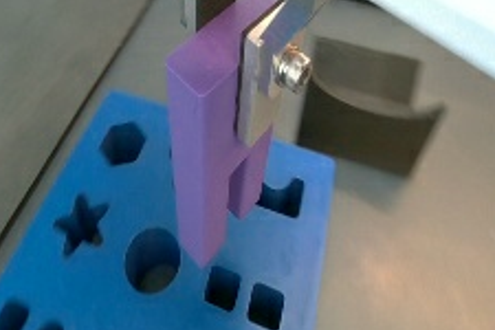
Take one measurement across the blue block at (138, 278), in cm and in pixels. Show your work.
Physical size ≈ 23.4 cm
Endpoints: (9, 262), (315, 300)
Size in the image = √((315 - 9)² + (300 - 262)²) = 308 px
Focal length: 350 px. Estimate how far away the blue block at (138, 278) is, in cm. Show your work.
Depth = focal length · physical size / size in the image = 350 · 23.4 / 308 = 26.6 cm
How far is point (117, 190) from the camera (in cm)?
29.8
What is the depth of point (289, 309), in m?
0.244
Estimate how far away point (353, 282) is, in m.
0.304
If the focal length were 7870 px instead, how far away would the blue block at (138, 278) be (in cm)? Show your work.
Depth = focal length · physical size / size in the image = 7870 · 23.4 / 308 = 597.9 cm
